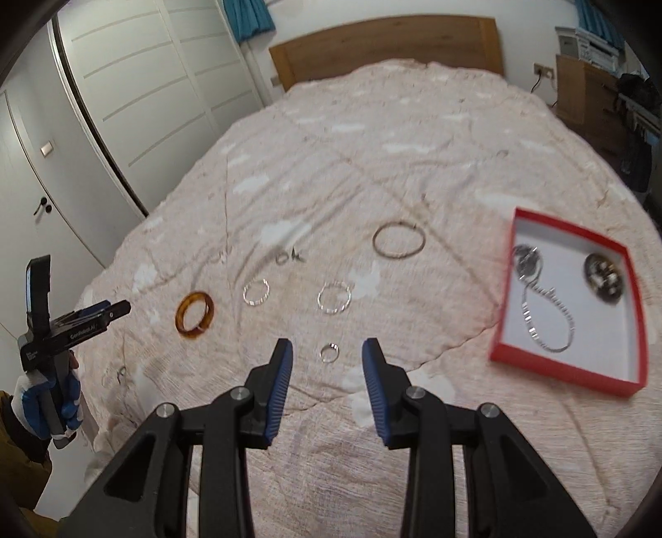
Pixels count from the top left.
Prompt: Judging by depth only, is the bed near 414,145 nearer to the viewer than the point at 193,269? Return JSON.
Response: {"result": false}

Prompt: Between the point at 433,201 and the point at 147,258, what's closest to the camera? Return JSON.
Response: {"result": "point at 433,201"}

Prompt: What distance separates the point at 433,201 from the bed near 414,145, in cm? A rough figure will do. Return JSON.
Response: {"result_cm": 24}

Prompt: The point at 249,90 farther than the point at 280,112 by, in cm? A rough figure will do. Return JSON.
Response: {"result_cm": 50}

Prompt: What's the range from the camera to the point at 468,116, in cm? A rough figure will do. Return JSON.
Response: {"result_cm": 58}

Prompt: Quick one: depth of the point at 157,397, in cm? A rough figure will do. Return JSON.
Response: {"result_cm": 27}

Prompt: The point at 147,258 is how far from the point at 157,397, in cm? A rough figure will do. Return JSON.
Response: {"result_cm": 36}

